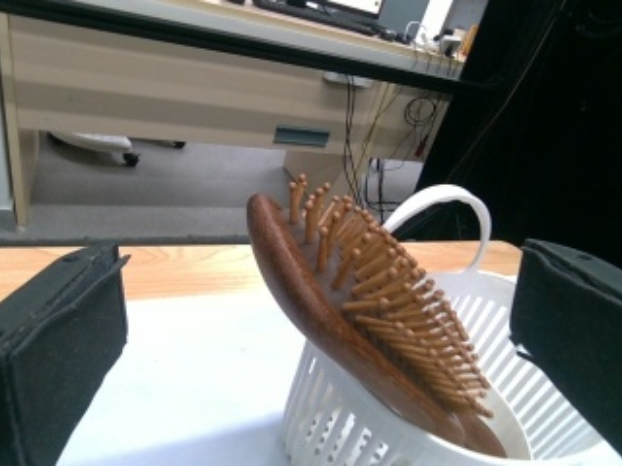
When you look at this photo, can you tell me which of the two, pixel (236,86) or the brush @ (348,292), is positioned farther away from the camera that took it? Tell me briefly.
Answer:
Pixel (236,86), it's more distant.
Which has the lower depth value, pixel (173,340) or pixel (570,24)? Tell me briefly.
Answer:
It's pixel (173,340).
I'm trying to tell which is farther from the camera, pixel (39,86) or pixel (284,375). Tell me briefly.
Answer:
I'd go with pixel (39,86).
How far off is pixel (401,280) from whoever took this picture in m? Tell me briefly.
Answer:
Roughly 0.140 m from the viewpoint.
For this image, determine the depth of pixel (152,200). Use m. Tell me briefly.
Answer:
I'd say 1.556 m.
Compute the norm of the vector from pixel (401,280) to the brush @ (348,292). Use m. Tell me briefly.
Answer:
Roughly 0.020 m in a straight line.
